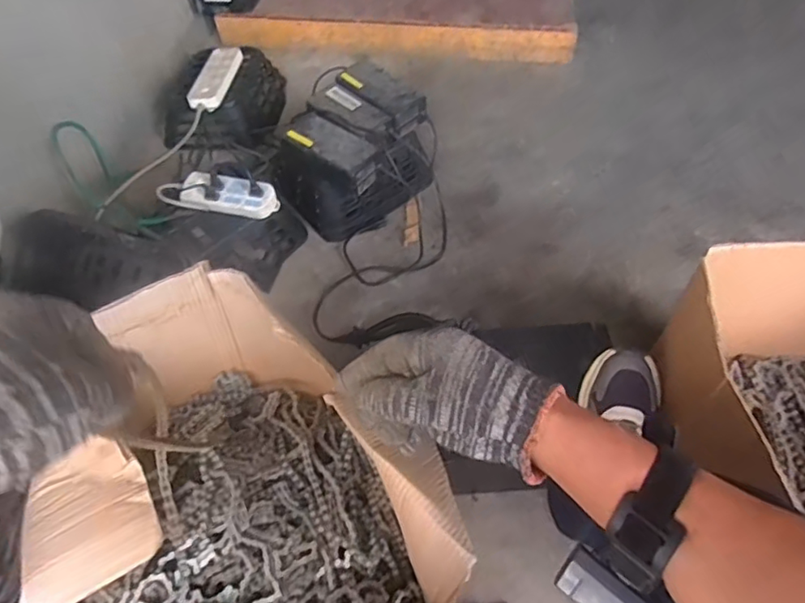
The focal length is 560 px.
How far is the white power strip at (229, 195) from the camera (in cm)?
114.0
